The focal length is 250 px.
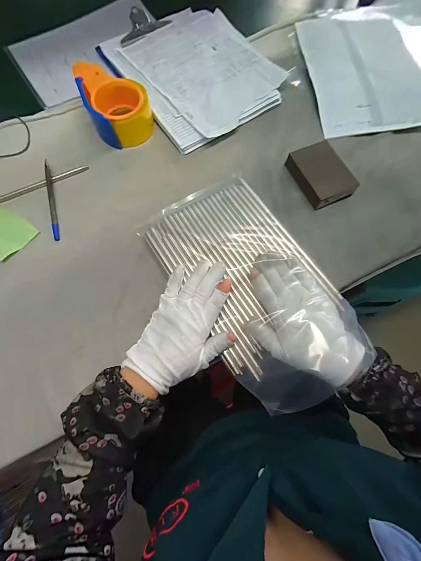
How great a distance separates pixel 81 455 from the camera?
0.231 metres

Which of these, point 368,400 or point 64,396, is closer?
point 368,400

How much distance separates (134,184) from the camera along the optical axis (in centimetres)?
40.3

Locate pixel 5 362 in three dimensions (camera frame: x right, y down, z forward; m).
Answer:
(-0.261, 0.104, 0.315)

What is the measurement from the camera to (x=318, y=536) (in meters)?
0.170

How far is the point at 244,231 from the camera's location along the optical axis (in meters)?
0.358

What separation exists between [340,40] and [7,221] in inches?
27.76

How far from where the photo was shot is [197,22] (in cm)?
51.5

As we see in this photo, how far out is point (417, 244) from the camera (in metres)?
0.377

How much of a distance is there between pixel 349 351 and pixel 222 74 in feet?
1.717

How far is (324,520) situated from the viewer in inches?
6.86

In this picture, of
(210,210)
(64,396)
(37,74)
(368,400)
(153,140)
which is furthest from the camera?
(37,74)

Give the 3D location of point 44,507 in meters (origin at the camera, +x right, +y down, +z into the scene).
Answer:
(-0.143, 0.196, 0.213)

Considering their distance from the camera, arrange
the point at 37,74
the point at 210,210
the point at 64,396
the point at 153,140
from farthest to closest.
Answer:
the point at 37,74 → the point at 153,140 → the point at 210,210 → the point at 64,396

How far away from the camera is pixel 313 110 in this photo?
1.483ft

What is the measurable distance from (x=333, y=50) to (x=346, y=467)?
69.3 cm

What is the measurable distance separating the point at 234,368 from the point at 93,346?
0.183 metres

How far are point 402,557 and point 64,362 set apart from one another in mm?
344

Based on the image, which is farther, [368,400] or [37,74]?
[37,74]

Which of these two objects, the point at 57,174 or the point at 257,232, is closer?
the point at 257,232

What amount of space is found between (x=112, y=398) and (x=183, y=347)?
3.36 inches

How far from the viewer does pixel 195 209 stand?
37.2cm

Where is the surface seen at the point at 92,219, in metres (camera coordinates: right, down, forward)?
(-0.183, -0.095, 0.382)
